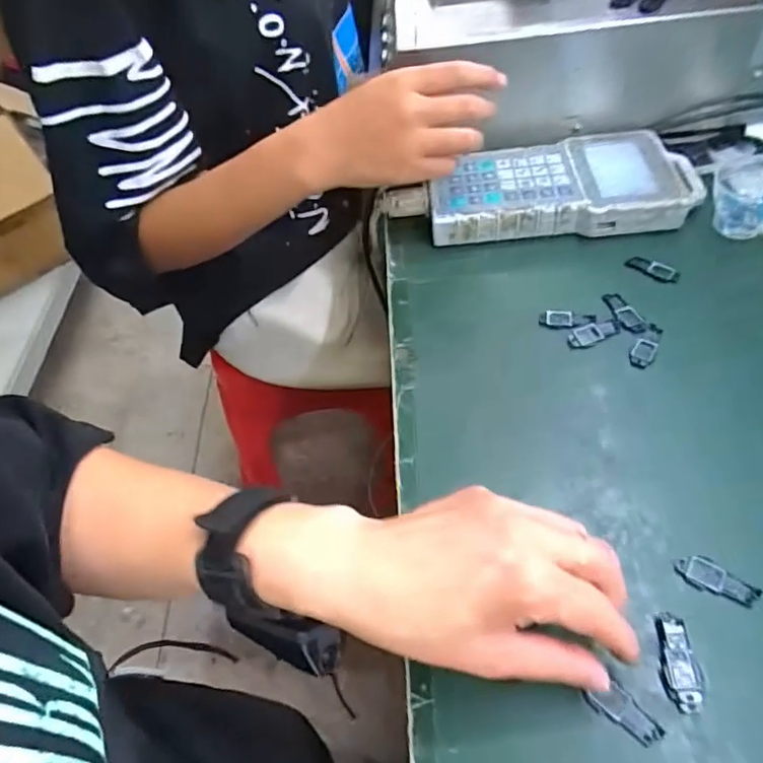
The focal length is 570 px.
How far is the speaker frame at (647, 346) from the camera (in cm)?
40.3
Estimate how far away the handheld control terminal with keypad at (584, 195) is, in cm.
49.8
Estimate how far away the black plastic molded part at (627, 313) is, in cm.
42.4
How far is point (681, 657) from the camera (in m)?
0.278
